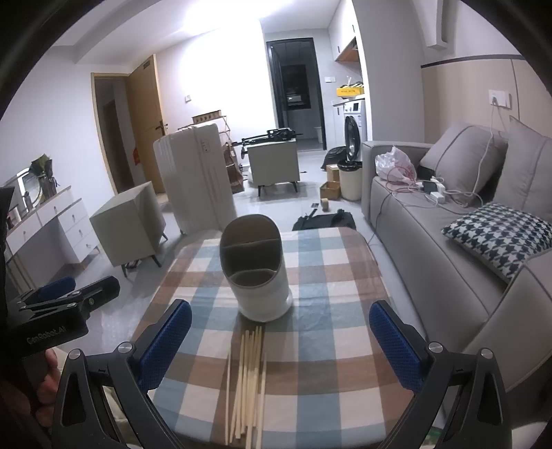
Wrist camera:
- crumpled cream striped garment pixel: crumpled cream striped garment not visible
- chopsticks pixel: (247, 383)
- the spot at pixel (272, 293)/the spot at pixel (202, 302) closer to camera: the spot at pixel (272, 293)
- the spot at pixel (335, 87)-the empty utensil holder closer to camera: the empty utensil holder
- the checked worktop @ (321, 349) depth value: 0.33 m
